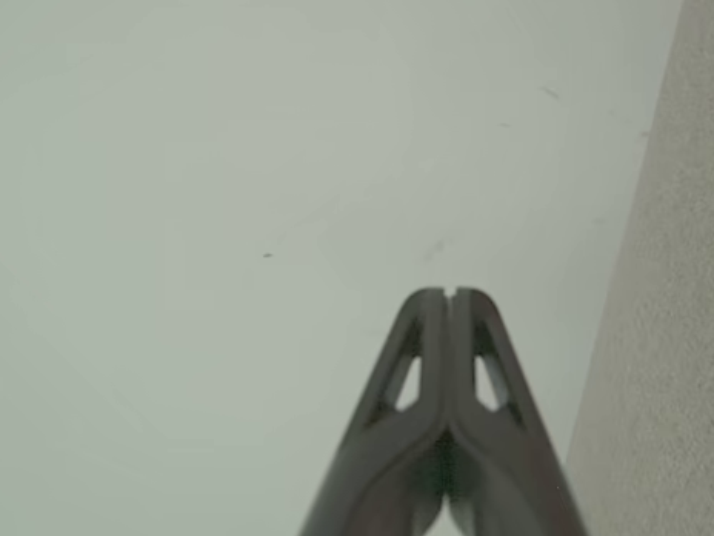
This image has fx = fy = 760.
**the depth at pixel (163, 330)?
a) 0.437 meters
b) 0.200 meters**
a

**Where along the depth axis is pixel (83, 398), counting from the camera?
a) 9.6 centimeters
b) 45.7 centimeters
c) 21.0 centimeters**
b

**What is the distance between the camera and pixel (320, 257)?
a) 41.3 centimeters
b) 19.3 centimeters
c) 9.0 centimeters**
a

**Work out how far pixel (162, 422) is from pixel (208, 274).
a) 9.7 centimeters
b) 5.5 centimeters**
a

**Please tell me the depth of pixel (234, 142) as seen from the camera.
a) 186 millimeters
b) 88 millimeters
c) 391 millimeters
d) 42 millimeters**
c

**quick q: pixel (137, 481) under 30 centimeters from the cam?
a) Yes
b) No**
b

